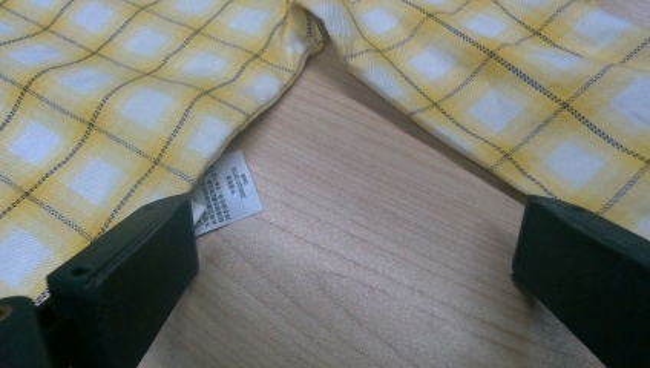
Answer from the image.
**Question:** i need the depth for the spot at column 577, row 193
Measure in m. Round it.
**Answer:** That's 0.10 meters.

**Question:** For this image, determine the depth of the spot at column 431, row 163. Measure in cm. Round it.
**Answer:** Its depth is about 11 centimeters.

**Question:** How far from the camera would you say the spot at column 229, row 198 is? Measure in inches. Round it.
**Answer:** The depth is 4 inches.

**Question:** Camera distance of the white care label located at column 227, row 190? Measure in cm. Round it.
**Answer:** About 11 centimeters.

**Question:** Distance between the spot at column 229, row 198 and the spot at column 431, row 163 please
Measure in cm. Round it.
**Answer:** I get 7 centimeters.

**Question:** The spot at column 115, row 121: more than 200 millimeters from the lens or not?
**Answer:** no

